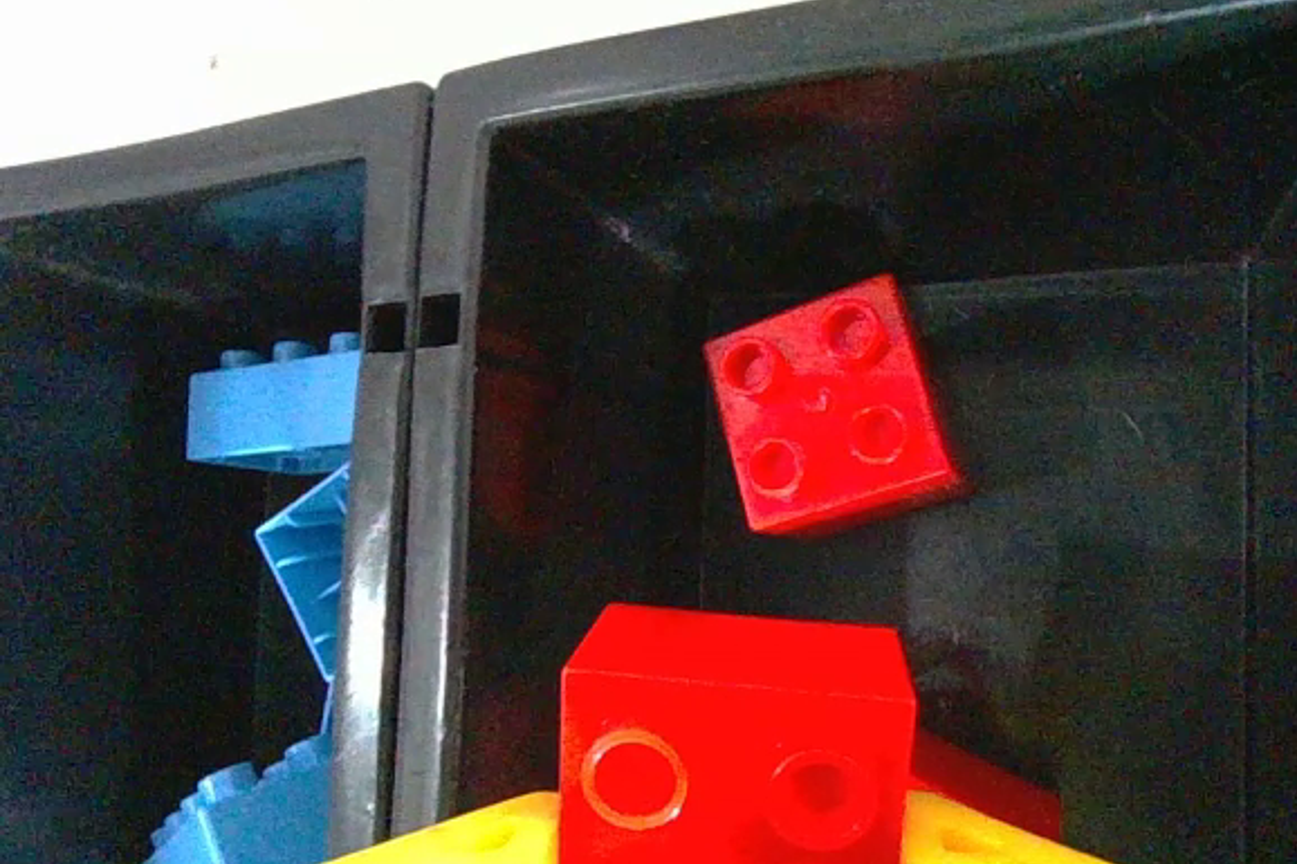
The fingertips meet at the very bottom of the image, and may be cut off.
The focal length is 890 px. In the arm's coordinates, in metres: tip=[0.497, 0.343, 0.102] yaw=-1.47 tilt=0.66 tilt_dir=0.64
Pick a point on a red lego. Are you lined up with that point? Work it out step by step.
Red lego: pixel (730, 831)
Going straight down, the gripper lands at: (723, 841)
Error right in the picture ~ 0.006 m
Error up in the picture ~ 0.004 m
Picture right, in the arm's axes = (cos(yaw), sin(yaw)) = (cos(-1.47), sin(-1.47)) = (0.101, -0.995)
Picture up, in the arm's axes = (-sin(yaw), cos(yaw)) = (0.995, 0.101)
Move = error right * picture right + error up * picture up = 0.006 * (0.101, -0.995) + 0.004 * (0.995, 0.101) = (0.005, -0.006) m
Target = tip + move = (0.497, 0.343) + (0.005, -0.006) = (0.502, 0.337) m
Distance to move = sqrt(0.005**2 + (-0.006)**2) = 0.008 m
Lined up (within 0.02 m)? 0.008 < 0.02, so yes
